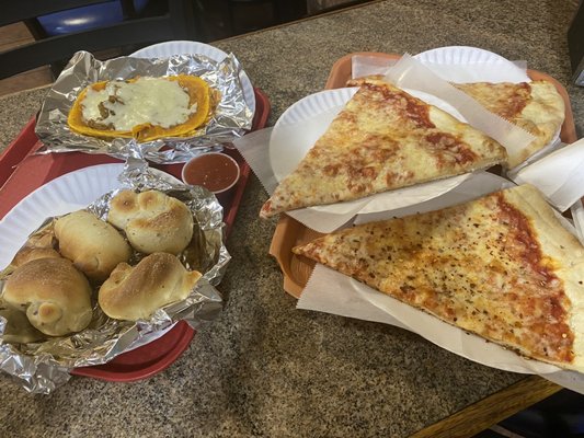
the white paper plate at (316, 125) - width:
20 cm
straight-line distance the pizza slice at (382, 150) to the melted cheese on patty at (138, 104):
29 cm
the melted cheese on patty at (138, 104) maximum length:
13 cm
